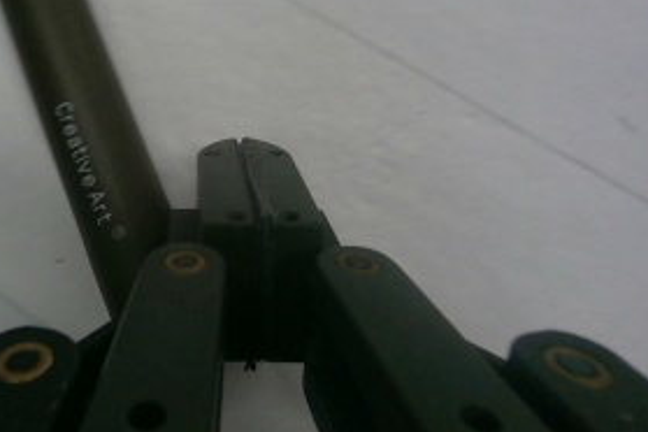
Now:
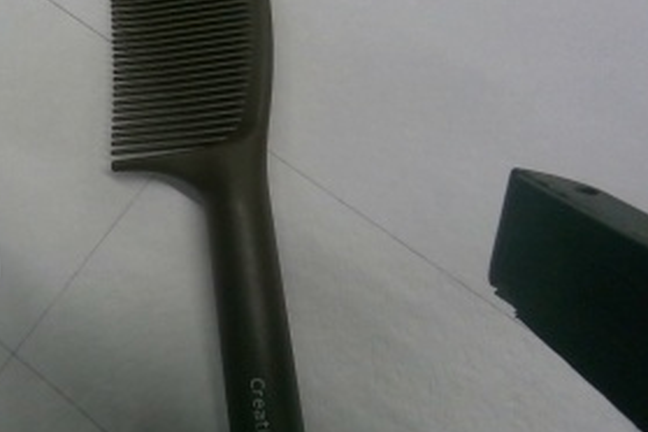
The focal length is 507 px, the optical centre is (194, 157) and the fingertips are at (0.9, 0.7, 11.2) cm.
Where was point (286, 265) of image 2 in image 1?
[104, 3]
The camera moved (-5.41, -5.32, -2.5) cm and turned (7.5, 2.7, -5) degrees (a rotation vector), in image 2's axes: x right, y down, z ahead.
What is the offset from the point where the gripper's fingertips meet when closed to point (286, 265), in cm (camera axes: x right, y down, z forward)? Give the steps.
Match in image 1: (104, 3)
Lens distortion: small
Corrected for the turn = (104, 3) rotated by (-7.5, -2.7, 5) degrees = (93, 64)
Disparity in y = 64 - 265 = -201 px
Pixels from centre = 64 - 157 = -93 px
Depth = (focal length * move down - pixels from centre * move ahead) / disparity = (507 * (-5.32) - (-93) * (-2.5)) / (-201) = (-2697.24 - 232.5) / (-201) = -2929.74 / (-201) = 14.6 cm
Right of the camera = (x - centre x) * depth / focal length = (286 - 194) * 14.6 / 507 = 2.6 cm
Down from the camera = (y - centre y) * depth / focal length = (265 - 157) * 14.6 / 507 = 3.1 cm
From the fingertips = (right, down, depth) - fingertips = (2.6, 3.1, 14.6) - (0.9, 0.7, 11.2) = (1.7, 2.4, 3.4) cm
Would closing now pinch that exact spot? no
